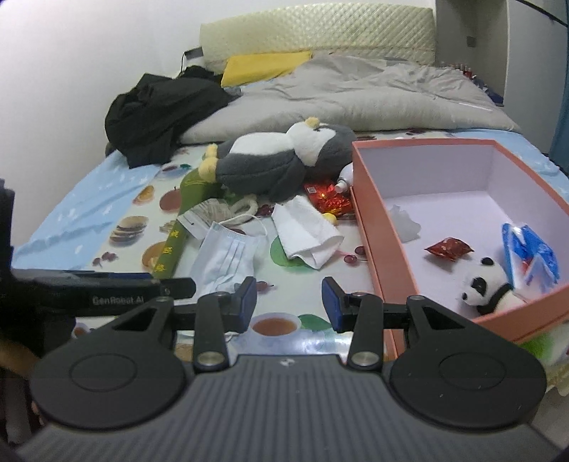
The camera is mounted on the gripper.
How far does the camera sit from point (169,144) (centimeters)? 72.4 centimeters.
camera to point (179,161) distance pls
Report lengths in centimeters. 71.5 centimeters.
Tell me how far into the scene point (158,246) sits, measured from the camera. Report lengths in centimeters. 44.5 centimeters.
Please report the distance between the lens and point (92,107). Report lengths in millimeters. 1184 millimeters.
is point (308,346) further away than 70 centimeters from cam Nope.
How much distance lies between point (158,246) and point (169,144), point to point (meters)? 0.413 meters.
